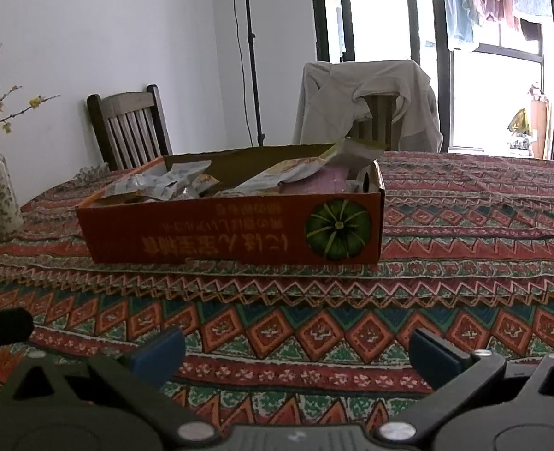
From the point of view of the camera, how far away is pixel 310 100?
1.219 metres

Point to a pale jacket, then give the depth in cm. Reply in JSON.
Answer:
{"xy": [344, 101], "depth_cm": 118.4}

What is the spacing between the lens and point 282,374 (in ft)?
0.653

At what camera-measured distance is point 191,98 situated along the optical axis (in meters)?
1.603

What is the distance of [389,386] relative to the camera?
0.585ft

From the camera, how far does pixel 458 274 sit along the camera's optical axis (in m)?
0.271

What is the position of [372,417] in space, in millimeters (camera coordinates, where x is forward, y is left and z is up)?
(161, -51, -104)

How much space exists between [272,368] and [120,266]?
0.232 meters

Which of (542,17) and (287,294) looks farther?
(542,17)

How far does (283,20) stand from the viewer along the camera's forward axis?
1753mm

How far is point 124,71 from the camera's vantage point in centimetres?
106.9

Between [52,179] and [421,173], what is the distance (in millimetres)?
898

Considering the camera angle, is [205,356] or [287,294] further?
[287,294]

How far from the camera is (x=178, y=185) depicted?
1.206 ft

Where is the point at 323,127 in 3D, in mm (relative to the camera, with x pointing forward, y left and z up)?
(1230, -168, 365)

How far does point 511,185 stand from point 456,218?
203 millimetres

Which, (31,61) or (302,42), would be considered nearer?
(31,61)

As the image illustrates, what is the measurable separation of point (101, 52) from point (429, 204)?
3.581ft
